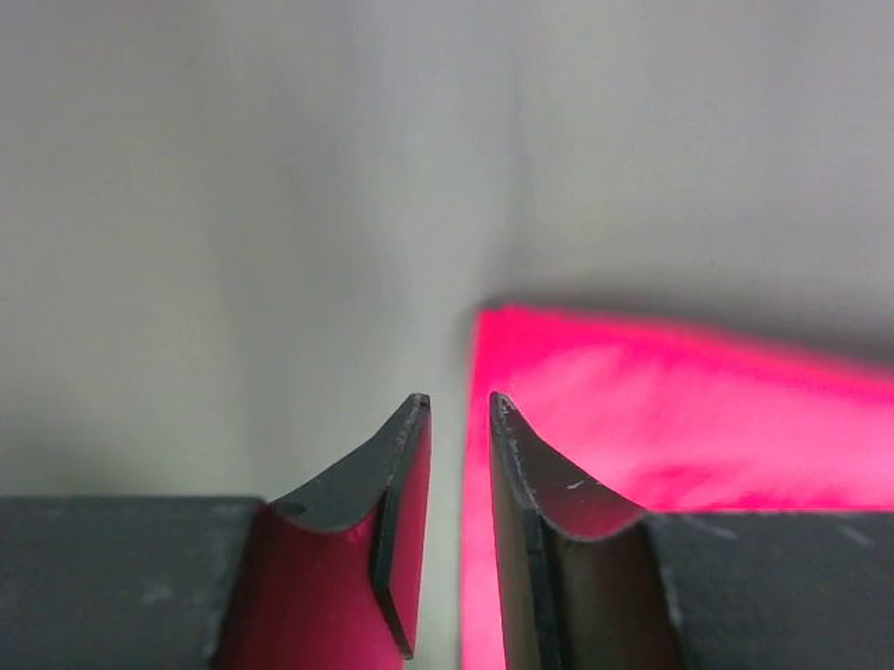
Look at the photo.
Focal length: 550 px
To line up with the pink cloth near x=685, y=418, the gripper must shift right.
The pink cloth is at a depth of 21 centimeters.
